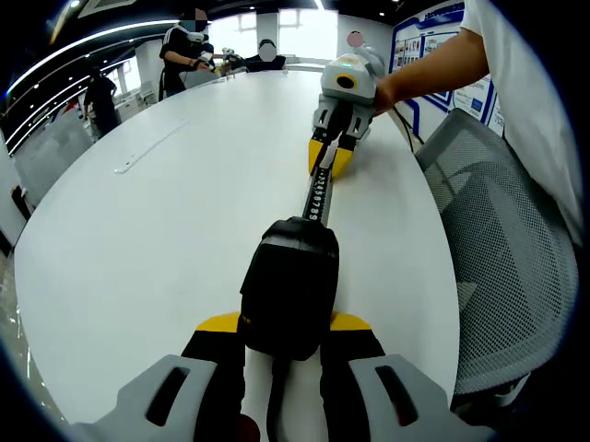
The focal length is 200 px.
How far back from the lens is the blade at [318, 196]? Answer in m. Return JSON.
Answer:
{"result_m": 0.226}
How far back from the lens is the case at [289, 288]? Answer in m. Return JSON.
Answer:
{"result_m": 0.076}
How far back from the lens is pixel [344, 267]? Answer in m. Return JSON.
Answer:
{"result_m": 0.177}
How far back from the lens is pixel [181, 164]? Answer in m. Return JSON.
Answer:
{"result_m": 0.293}
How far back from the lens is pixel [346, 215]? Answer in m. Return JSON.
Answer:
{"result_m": 0.220}
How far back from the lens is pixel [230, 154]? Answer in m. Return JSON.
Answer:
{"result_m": 0.308}
